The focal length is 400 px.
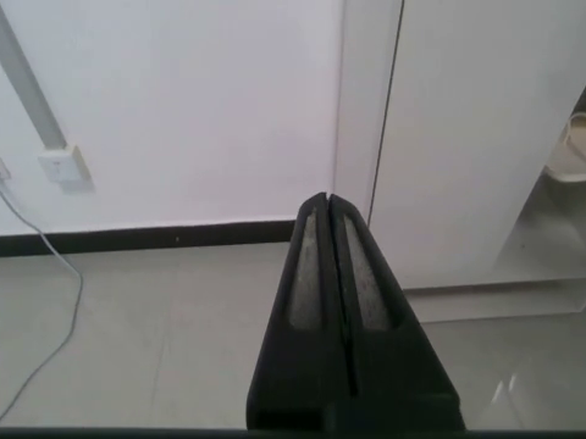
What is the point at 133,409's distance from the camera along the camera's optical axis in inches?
30.91

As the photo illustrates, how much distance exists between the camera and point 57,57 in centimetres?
73.5

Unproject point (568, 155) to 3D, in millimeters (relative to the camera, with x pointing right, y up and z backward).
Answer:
(504, 117, -725)

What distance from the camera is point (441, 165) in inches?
23.52

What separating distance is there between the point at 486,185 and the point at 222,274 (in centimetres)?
64.2

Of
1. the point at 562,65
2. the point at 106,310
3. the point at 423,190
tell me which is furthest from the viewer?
the point at 106,310

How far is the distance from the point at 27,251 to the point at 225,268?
0.52 meters

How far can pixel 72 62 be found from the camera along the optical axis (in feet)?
2.44

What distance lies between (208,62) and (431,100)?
0.44 m

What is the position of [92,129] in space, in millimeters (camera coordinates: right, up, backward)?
(-421, 187, -832)

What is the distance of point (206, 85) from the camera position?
0.79m

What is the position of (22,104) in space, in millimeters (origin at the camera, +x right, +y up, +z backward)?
(-528, 225, -773)

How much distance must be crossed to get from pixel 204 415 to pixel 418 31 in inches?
29.71

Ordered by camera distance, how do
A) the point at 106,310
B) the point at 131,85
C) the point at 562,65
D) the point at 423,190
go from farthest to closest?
the point at 106,310
the point at 131,85
the point at 423,190
the point at 562,65

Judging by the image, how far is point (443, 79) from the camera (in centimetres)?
50.4

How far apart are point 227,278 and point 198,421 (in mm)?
345

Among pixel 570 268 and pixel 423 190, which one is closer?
pixel 423 190

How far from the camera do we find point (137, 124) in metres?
0.83

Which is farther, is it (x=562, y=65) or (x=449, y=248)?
(x=449, y=248)

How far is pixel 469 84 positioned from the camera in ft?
1.68

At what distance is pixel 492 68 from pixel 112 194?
0.82 m

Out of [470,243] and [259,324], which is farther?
[259,324]

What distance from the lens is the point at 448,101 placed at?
0.53 metres
